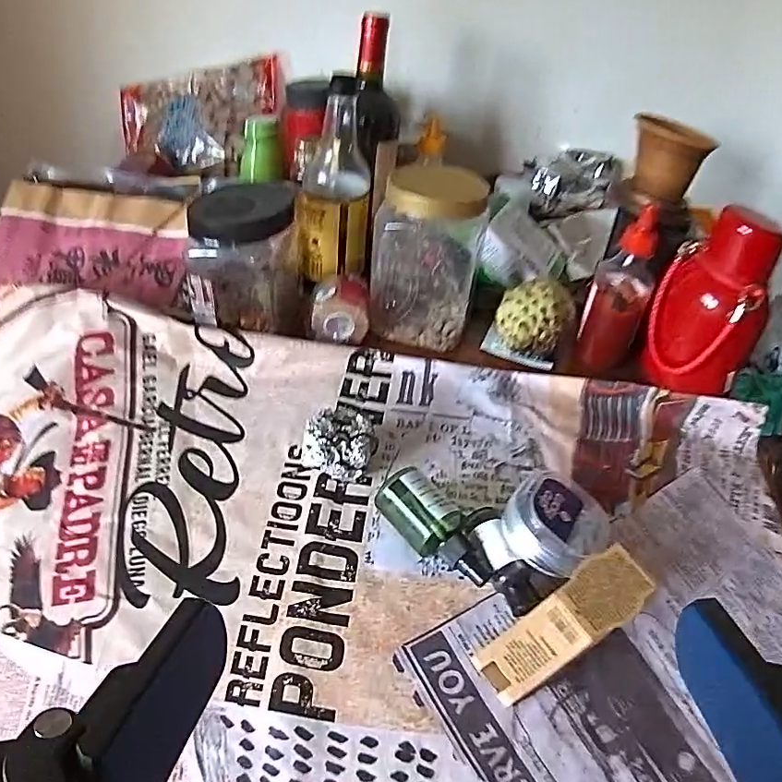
The physical width of the green can at (415, 508) comes out to 4.0 cm.
In camera coordinates, the green can at (415, 508) has a depth of 36.9 cm.
A ruler laid along the green can at (415, 508) would read about 5.7 cm.
The camera sees the small green bottle at (262, 133) at a depth of 53.5 cm.
